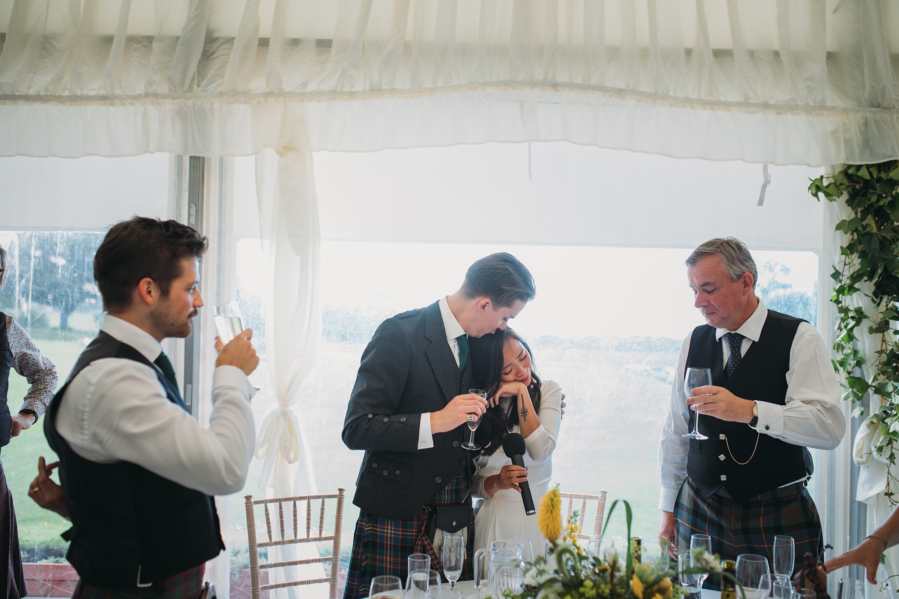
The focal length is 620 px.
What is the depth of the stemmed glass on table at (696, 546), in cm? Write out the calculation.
Endpoints: (700, 534), (700, 586)
True span ≈ 13.1 cm
Span in the image = 586 − 534 = 52 px
Depth = focal length × true span ÷ span in the image = 620 × 13.1 ÷ 52 = 156.2 cm
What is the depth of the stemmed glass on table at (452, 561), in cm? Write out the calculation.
Endpoints: (453, 533), (453, 589)
True span ≈ 14.6 cm
Span in the image = 589 − 533 = 56 px
Depth = focal length × true span ÷ span in the image = 620 × 14.6 ÷ 56 = 161.6 cm
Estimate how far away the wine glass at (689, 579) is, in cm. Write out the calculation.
Endpoints: (688, 550), (691, 598)
True span ≈ 12.0 cm
Span in the image = √((691 − 688)² + (598 − 550)²) = 48 px
Depth = focal length × true span ÷ span in the image = 620 × 12.0 ÷ 48 = 155.0 cm
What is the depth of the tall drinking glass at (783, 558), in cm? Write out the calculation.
Endpoints: (783, 535), (783, 580)
True span ≈ 11.6 cm
Span in the image = 580 − 535 = 45 px
Depth = focal length × true span ÷ span in the image = 620 × 11.6 ÷ 45 = 159.8 cm
